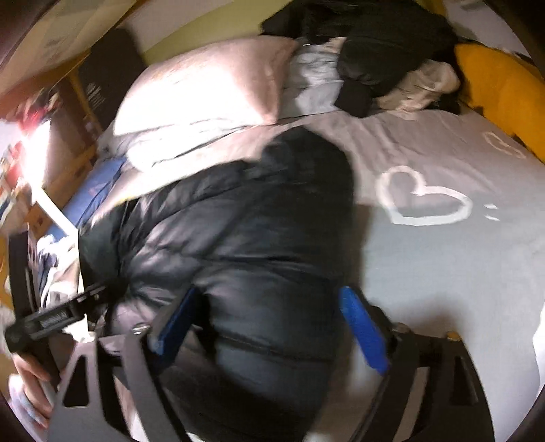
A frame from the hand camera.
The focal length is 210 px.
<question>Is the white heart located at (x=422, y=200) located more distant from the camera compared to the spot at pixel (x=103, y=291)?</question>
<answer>yes</answer>
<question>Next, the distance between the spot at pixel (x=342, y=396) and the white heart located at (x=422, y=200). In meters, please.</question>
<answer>about 0.231 m</answer>
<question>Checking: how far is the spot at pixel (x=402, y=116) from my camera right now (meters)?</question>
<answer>about 0.379 m</answer>
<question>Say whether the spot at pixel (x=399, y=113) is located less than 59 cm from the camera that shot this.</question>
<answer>yes</answer>
